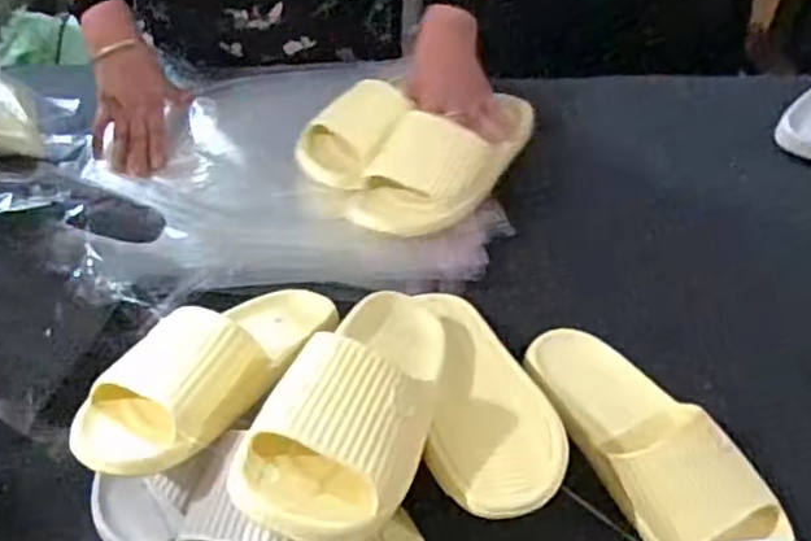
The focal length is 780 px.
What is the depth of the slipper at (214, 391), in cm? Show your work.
Opposite edges: (95, 472), (297, 290)
Actual size across the line of sight ≈ 20.9 cm
Size in pixels = √((297 − 95)² + (472 − 290)²) = 272 px
Distance from the camera = focal length × actual size / size in pixels = 780 × 20.9 / 272 = 59.9 cm
